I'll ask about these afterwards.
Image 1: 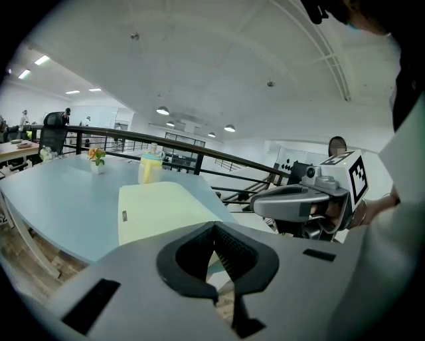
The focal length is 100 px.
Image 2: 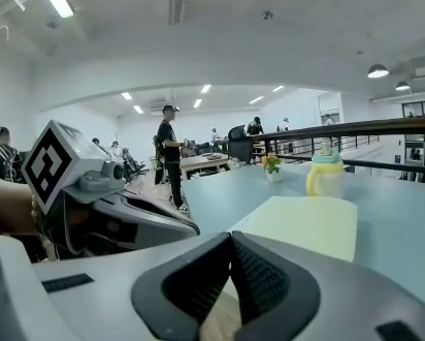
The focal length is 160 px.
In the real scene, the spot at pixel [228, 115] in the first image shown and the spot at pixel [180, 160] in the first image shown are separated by 15.9 feet, point to point.
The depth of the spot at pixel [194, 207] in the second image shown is 2.1 feet.
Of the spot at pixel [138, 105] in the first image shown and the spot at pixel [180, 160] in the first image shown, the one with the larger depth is the spot at pixel [180, 160] in the first image shown.
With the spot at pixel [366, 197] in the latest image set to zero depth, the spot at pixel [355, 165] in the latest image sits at 1.0 feet.
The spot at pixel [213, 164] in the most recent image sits 7.3 feet from the camera.
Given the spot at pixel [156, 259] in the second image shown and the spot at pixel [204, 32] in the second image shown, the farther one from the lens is the spot at pixel [204, 32] in the second image shown.
